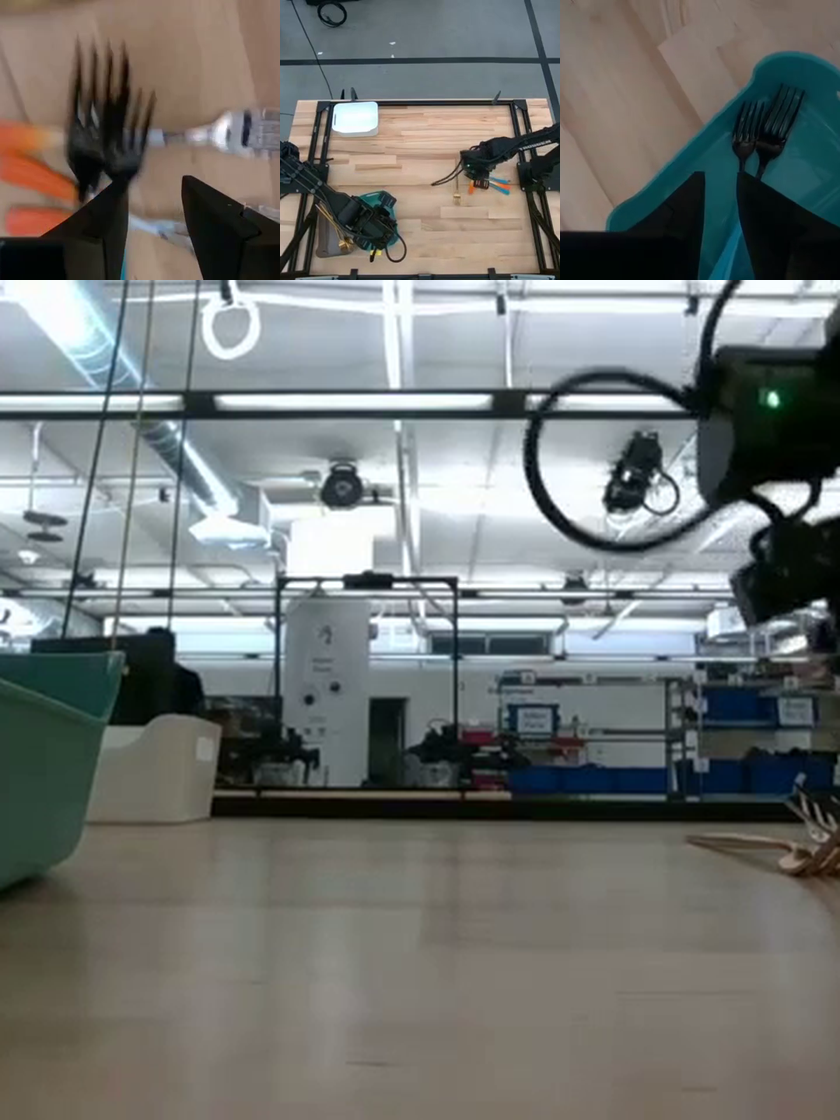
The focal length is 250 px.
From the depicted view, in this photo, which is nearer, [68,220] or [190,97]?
[68,220]

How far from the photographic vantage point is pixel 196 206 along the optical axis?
0.090 metres

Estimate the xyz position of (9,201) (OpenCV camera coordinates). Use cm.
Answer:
(-7.4, 3.5, 13.9)

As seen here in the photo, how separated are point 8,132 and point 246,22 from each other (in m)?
0.134

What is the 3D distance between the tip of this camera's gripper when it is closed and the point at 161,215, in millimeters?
51

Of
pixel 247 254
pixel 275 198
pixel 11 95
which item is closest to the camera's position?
pixel 247 254

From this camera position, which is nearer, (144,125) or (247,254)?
(247,254)

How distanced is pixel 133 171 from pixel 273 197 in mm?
91

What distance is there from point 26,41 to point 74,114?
0.040m

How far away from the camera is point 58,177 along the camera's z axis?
0.137m

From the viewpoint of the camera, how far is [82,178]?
5.27 inches

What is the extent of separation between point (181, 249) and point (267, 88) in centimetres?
10.9

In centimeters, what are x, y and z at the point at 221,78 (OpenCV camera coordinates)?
(4.3, -3.3, 13.4)

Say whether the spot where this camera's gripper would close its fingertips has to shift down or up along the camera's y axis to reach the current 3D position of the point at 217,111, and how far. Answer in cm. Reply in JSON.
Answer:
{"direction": "up", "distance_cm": 3.5}

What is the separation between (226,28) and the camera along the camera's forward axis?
0.416 feet

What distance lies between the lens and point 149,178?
14.5cm

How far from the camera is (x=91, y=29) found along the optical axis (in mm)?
120

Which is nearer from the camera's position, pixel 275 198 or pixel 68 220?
pixel 68 220

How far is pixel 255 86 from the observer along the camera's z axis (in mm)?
137

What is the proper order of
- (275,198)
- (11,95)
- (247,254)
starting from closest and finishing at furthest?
1. (247,254)
2. (11,95)
3. (275,198)

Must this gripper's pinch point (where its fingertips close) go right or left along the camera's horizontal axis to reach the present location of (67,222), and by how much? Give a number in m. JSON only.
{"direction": "left", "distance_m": 0.027}

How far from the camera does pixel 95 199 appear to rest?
0.080m

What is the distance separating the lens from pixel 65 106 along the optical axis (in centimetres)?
12.8

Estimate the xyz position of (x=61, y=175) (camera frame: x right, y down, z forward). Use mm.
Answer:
(-43, 19, 137)

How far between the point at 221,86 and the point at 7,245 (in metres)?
0.126

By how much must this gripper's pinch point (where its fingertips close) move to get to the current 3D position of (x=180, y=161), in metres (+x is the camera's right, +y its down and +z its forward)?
(0.015, -0.007, 0.035)

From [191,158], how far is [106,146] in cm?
4.9
